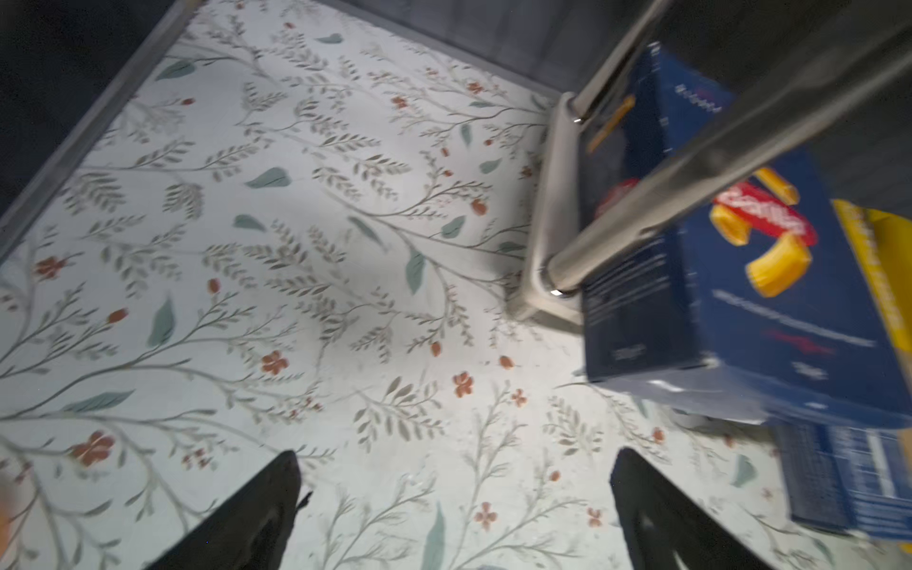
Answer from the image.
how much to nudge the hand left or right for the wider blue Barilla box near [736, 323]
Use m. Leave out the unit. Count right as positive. 0.122
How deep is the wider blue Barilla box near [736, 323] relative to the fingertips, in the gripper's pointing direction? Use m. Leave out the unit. 0.054
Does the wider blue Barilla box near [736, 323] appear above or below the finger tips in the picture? above
